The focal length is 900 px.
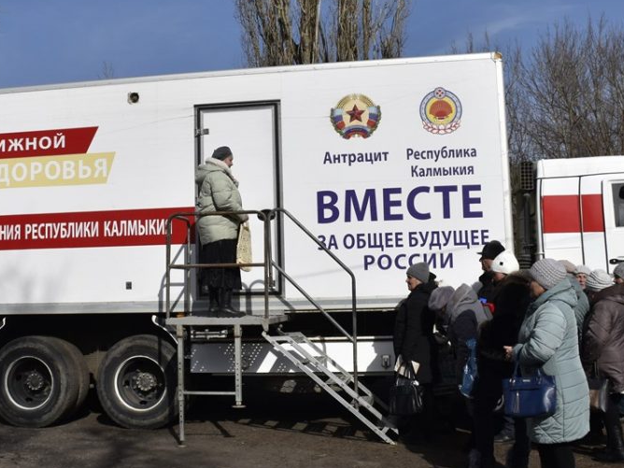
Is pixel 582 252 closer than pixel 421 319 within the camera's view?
No

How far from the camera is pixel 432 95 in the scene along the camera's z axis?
908cm

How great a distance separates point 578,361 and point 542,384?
1.13 ft

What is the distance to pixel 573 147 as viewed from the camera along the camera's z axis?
25332 mm

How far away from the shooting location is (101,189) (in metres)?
9.59

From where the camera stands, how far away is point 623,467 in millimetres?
8022

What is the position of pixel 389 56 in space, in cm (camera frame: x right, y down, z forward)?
(188, -435, 2212)

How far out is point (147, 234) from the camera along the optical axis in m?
9.43

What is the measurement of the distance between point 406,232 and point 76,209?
139 inches

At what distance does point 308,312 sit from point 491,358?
2.44 meters

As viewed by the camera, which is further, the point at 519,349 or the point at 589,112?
the point at 589,112

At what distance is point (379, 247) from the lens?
9039 mm

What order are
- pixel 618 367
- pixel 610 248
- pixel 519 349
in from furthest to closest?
pixel 610 248
pixel 618 367
pixel 519 349

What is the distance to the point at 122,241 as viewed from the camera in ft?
31.1

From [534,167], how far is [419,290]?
2586 mm

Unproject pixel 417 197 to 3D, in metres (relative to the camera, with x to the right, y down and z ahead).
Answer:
(1.04, -0.36, 9.01)

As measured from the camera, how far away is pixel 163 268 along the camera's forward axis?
9.38 m

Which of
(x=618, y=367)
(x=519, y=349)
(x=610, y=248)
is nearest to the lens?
(x=519, y=349)

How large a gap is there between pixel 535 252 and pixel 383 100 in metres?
2.49

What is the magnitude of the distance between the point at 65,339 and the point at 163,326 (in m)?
1.30

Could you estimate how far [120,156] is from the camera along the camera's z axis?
9.58 meters

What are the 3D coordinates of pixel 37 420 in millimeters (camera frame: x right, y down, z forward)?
(-2986, 2032, 9817)
